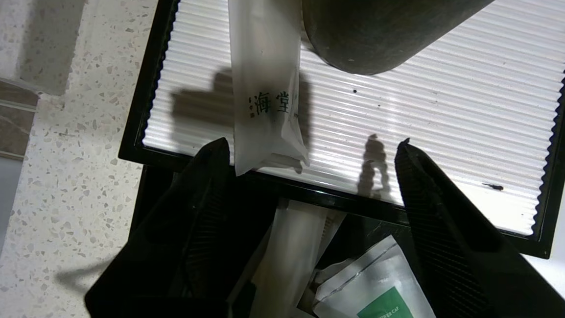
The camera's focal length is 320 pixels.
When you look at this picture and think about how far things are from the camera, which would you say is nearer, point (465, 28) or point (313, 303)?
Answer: point (465, 28)
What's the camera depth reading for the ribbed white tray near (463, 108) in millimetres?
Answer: around 162 millimetres
